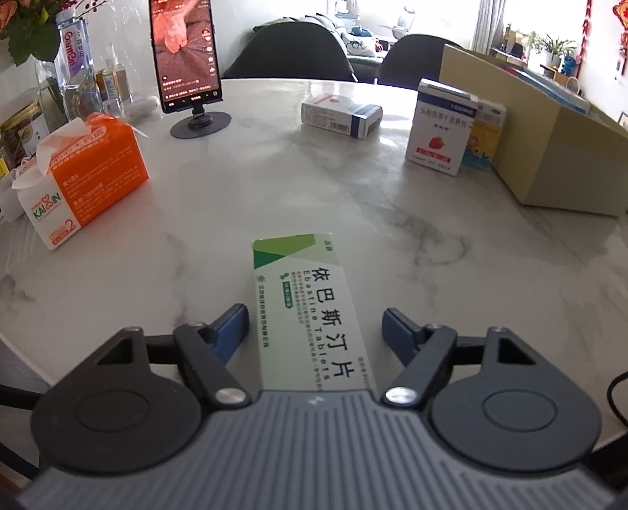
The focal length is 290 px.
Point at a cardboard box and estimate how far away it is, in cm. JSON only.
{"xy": [310, 340], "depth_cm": 12.0}
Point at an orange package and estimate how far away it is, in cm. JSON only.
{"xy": [90, 163], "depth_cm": 18.5}
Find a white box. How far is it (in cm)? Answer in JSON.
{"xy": [330, 112], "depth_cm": 31.0}
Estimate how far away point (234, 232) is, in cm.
20.8
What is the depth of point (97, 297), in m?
0.159
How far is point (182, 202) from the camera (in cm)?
23.1
